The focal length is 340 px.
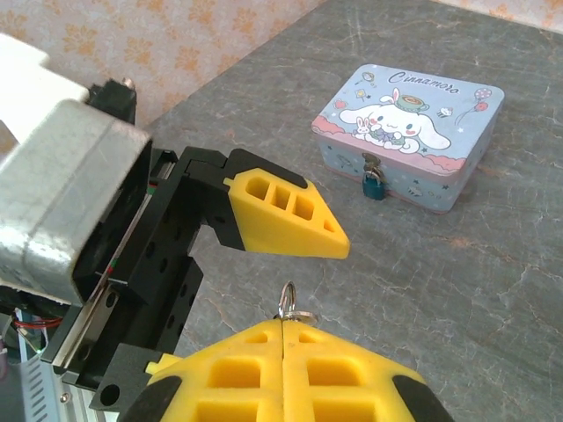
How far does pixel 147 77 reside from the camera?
664 mm

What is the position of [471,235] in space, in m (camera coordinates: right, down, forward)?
(0.195, 0.028, 0.358)

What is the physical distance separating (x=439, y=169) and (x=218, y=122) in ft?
1.281

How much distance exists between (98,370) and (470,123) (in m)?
0.366

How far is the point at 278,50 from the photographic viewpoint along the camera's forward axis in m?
0.665

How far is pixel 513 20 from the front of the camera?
52.0 cm

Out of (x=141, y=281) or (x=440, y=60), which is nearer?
(x=141, y=281)

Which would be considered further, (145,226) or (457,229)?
(457,229)

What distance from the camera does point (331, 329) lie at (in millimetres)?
348

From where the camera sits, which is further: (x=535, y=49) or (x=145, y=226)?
(x=535, y=49)

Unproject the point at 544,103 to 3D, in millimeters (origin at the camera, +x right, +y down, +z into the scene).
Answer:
(321, -130, 421)

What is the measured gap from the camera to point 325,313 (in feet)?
1.178

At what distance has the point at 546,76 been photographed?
17.40 inches

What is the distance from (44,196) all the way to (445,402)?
1.080 ft

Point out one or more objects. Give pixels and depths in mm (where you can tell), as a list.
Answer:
- teal padlock [374,185]: 398 mm
- silver key ring [288,303]
- pale-blue cartoon tin [409,132]: 361 mm

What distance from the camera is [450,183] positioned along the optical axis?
1.096 ft

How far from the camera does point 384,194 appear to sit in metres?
0.415

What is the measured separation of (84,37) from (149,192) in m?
0.573
